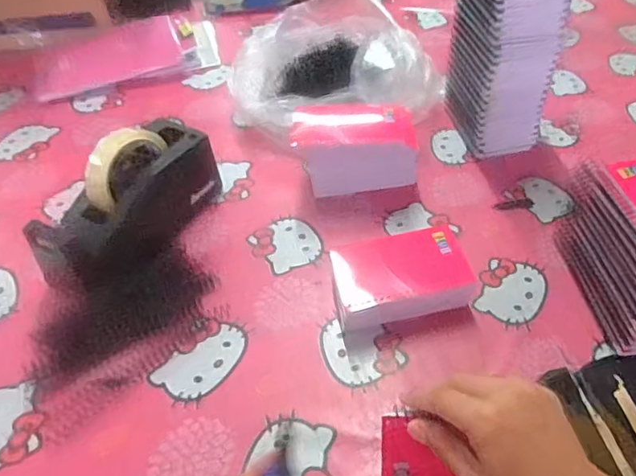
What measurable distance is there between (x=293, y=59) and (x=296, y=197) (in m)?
0.245

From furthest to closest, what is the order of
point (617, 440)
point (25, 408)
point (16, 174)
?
point (16, 174)
point (25, 408)
point (617, 440)

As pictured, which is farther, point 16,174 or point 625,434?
point 16,174

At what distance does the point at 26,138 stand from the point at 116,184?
1.038ft

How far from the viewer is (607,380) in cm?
47.9

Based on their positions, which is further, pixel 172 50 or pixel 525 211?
pixel 172 50

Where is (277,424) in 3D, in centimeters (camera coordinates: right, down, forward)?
(-3.2, 16.3, 49.6)

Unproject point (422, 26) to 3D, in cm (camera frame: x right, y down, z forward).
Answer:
(20.6, -41.8, 98.4)

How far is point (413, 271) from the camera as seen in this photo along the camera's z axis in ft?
1.917

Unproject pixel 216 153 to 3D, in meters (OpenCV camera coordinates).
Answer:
(-0.136, -0.119, 0.748)

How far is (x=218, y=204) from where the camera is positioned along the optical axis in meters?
0.693

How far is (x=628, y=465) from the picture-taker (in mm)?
432

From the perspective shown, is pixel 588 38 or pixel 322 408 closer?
pixel 322 408

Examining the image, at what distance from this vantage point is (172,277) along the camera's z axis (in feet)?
1.988

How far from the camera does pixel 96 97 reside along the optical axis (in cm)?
87.9

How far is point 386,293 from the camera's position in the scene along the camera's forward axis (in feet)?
1.870

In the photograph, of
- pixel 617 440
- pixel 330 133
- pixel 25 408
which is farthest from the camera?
pixel 330 133

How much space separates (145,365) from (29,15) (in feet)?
2.465

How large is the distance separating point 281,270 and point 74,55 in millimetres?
608

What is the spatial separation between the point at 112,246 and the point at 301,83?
0.376 m

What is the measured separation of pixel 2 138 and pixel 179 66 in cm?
27.6

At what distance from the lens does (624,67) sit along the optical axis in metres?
0.827

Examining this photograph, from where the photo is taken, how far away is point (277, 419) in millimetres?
500
